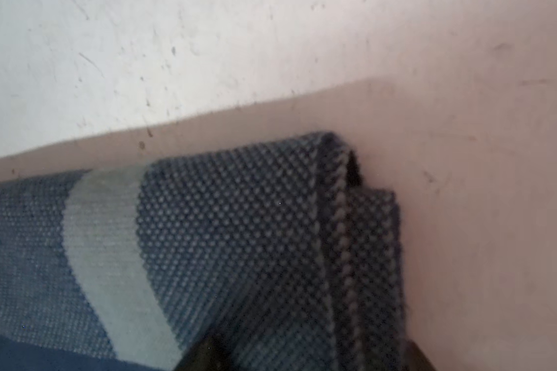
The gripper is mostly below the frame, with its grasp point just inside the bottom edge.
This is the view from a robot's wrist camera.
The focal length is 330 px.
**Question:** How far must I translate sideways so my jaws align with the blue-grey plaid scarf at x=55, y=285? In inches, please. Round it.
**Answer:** 4in to the left

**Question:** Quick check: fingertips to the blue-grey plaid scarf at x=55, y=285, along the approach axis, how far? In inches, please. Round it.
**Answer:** 1in

